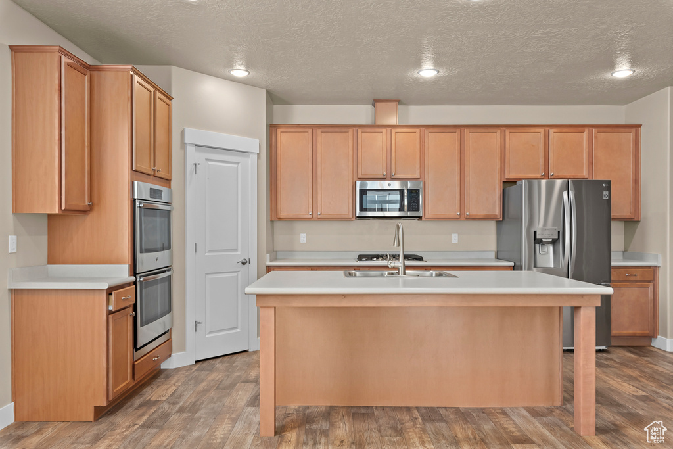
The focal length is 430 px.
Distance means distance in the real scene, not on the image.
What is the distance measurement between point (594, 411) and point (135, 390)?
3.10 meters

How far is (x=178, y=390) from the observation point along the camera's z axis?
10.7ft

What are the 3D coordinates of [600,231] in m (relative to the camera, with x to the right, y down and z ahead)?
(2.63, 0.07, 4.30)

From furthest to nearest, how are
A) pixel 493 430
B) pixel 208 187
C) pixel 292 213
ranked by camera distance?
pixel 292 213, pixel 208 187, pixel 493 430

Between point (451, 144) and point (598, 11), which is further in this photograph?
point (451, 144)

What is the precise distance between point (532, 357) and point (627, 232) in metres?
3.17

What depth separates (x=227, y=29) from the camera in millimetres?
3084

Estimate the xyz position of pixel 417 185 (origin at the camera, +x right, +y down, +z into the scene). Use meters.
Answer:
(0.89, -0.43, 4.71)

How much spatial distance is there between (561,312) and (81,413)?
123 inches

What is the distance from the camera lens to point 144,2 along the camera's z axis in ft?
8.82

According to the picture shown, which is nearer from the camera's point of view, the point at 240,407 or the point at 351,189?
the point at 240,407

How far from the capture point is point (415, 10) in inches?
109

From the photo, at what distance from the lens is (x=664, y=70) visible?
3857mm

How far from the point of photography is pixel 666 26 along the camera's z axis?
2979 mm

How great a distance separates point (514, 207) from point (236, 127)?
296cm

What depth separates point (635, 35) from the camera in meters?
3.11

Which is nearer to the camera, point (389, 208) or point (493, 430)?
point (493, 430)

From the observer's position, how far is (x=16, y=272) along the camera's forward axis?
105 inches

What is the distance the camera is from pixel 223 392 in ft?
10.5

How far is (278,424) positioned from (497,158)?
11.8 feet

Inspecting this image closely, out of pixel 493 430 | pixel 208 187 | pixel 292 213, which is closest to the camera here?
pixel 493 430

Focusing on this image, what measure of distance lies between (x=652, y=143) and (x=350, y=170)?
3.21 meters

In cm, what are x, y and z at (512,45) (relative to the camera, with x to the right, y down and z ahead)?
(137, -139, 334)
